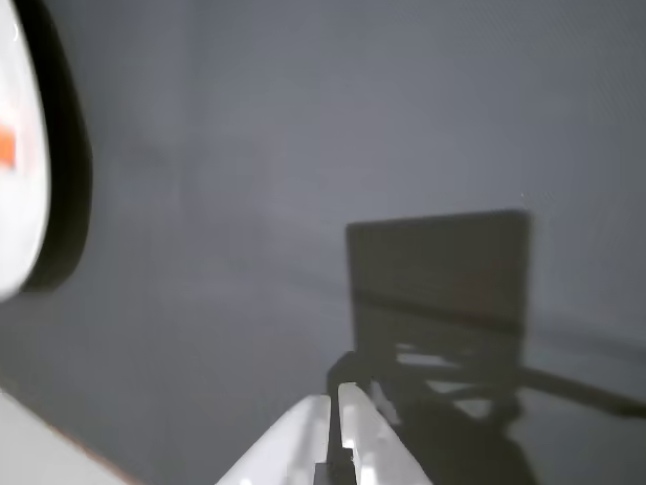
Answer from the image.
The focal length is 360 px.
Question: What's the camera's distance to the spot at pixel (240, 404)? (in centimeters)
Answer: around 15.9 cm

Question: What's the camera's distance to the spot at pixel (567, 224)? (in centimeters)
Answer: around 9.6 cm

Question: What's the camera's distance to the spot at pixel (312, 112)? (in centimeters)
Answer: around 11.4 cm

Question: What's the camera's distance to the spot at pixel (112, 337)? (in centimeters)
Answer: around 18.7 cm

Question: What's the camera's distance to the spot at pixel (240, 78)? (in centimeters)
Answer: around 12.0 cm

Question: What's the camera's distance to the spot at pixel (309, 195)? (in centimeters)
Answer: around 12.1 cm

Question: What is the direct line distance between the spot at pixel (240, 404) and the spot at pixel (567, 224)? (in centimeters)
Answer: around 14.0 cm

Question: What's the distance to the spot at pixel (351, 112) from the camera position? (in centimeters)
Answer: around 10.9 cm

